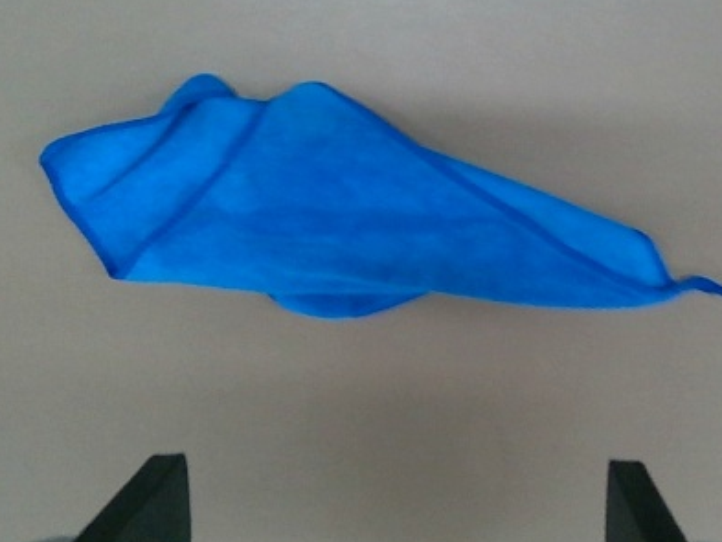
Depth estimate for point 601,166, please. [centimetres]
41.3 cm
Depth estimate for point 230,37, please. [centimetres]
41.1 cm
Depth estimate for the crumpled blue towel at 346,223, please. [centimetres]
43.4 cm
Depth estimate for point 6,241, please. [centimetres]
46.4 cm
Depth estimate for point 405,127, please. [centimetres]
41.8 cm
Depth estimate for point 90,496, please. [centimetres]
51.8 cm
